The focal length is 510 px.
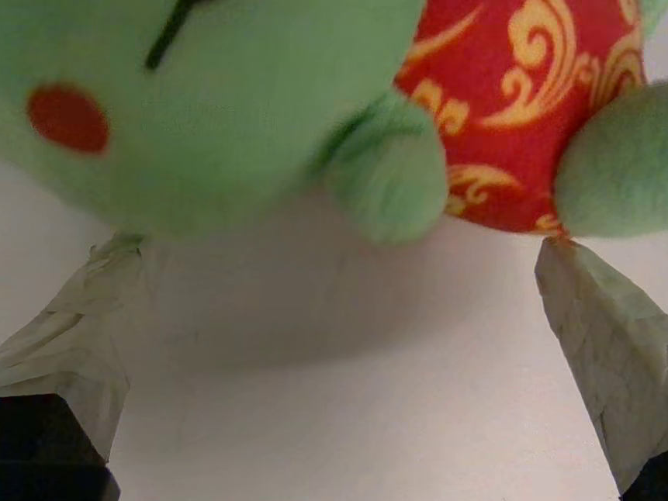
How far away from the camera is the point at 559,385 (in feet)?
0.48

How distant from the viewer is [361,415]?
0.436 ft

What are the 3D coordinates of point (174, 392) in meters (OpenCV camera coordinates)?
(-0.041, 0.036, 0.125)

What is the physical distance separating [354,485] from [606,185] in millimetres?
94

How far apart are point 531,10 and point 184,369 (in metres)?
0.11

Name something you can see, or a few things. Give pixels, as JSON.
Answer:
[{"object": "green plush toy", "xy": [247, 91]}]

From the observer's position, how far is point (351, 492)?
13.0 cm

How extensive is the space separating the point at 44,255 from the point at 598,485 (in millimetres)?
166

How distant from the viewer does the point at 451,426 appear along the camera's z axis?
5.44 inches

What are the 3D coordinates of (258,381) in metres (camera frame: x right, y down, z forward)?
(-0.019, 0.034, 0.128)

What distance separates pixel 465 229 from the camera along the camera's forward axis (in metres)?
0.14

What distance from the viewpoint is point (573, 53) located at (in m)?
0.10

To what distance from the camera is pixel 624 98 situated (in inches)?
4.26

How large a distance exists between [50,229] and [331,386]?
0.08m

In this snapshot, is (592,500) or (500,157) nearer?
(500,157)

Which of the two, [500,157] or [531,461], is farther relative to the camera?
[531,461]

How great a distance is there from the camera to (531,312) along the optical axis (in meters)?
0.15
